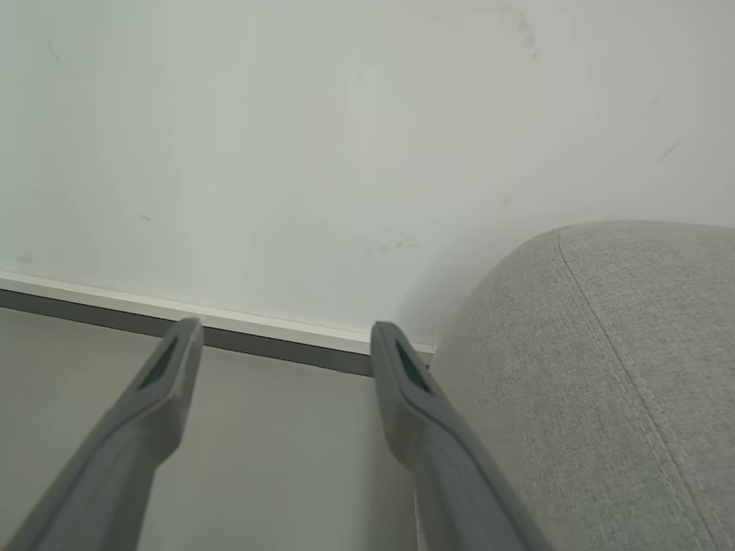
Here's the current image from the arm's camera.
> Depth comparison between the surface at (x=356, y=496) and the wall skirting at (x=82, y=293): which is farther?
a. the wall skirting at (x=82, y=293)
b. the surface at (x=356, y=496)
a
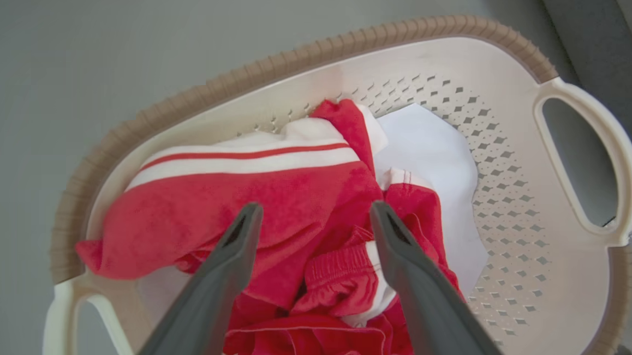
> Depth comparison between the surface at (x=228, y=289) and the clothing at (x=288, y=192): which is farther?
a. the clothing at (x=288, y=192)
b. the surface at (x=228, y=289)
a
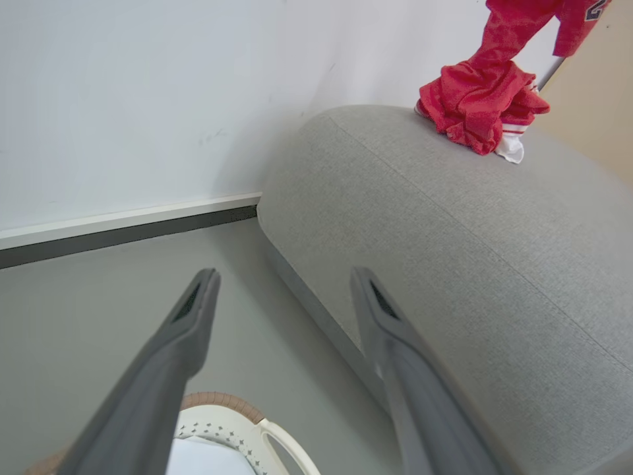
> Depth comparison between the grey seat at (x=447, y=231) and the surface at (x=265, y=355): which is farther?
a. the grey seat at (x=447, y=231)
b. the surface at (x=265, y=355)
b
